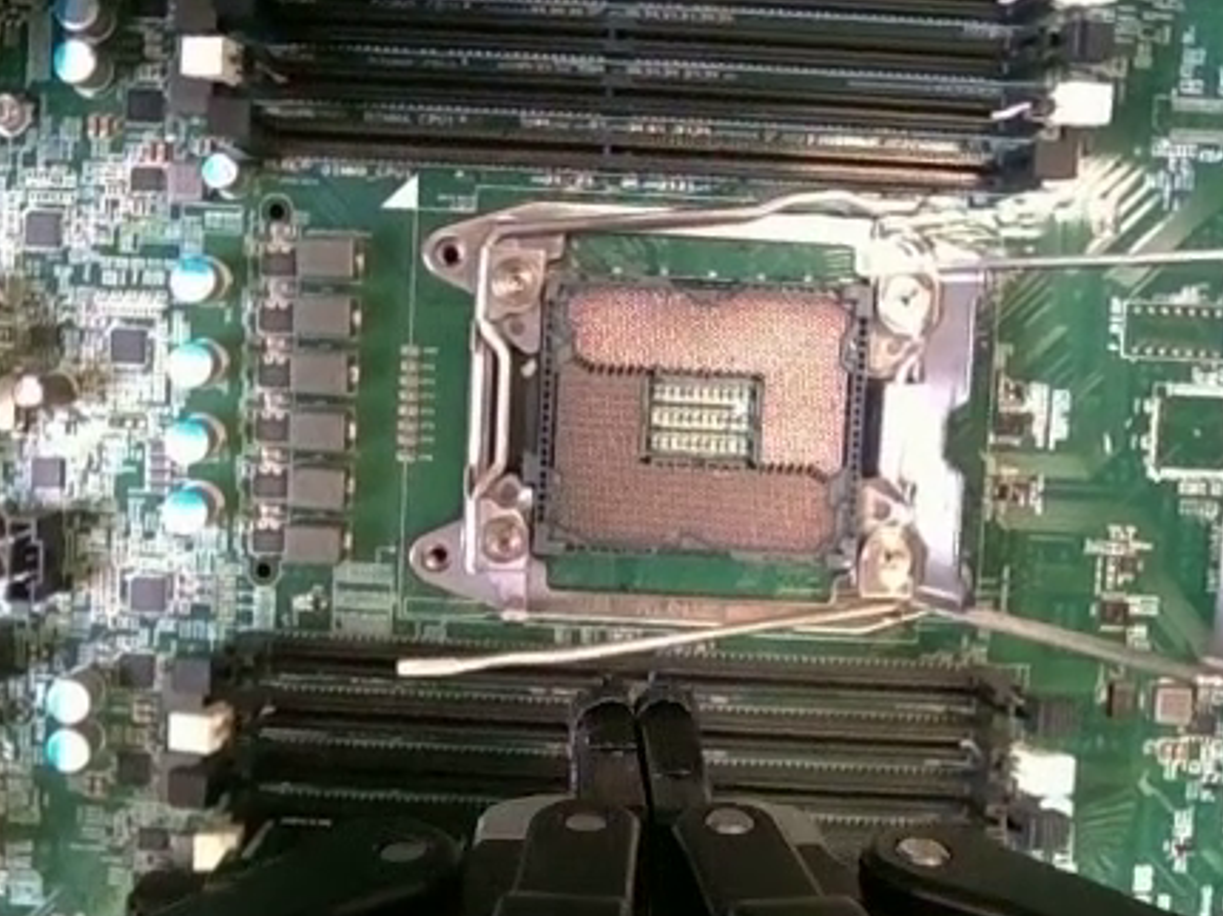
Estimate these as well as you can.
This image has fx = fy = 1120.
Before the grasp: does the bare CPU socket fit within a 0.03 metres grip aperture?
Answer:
no
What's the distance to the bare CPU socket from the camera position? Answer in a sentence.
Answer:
It's 0.207 metres away.
